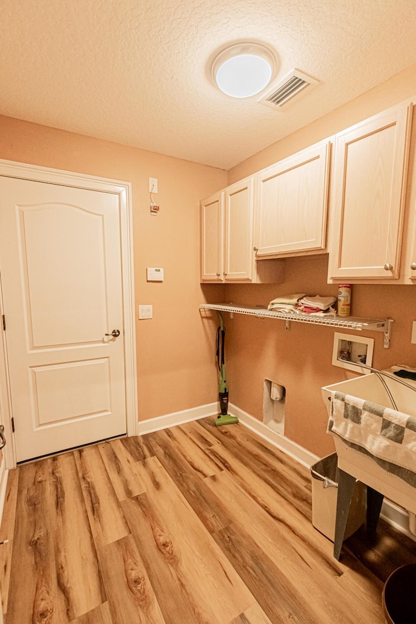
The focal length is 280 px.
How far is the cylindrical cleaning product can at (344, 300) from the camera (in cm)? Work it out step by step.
Endpoints: (345, 284), (343, 317)
Actual size ≈ 20.1 cm
Size in pixels = √((345 - 343)² + (317 - 284)²) = 33 px
Distance = focal length × actual size / size in pixels = 280 × 20.1 / 33 = 170.5 cm
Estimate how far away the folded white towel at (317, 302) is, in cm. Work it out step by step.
Endpoints: (299, 301), (334, 304)
Actual size ≈ 22.6 cm
Size in pixels = √((334 - 299)² + (304 - 301)²) = 35 px
Distance = focal length × actual size / size in pixels = 280 × 22.6 / 35 = 180.8 cm
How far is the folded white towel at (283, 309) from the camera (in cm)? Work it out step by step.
Endpoints: (267, 307), (296, 310)
Actual size ≈ 19.8 cm
Size in pixels = √((296 - 267)² + (310 - 307)²) = 29 px
Distance = focal length × actual size / size in pixels = 280 × 19.8 / 29 = 191.2 cm
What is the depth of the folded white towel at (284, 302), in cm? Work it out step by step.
Endpoints: (268, 303), (305, 296)
Actual size ≈ 26.7 cm
Size in pixels = √((305 - 268)² + (303 - 296)²) = 38 px
Distance = focal length × actual size / size in pixels = 280 × 26.7 / 38 = 196.7 cm
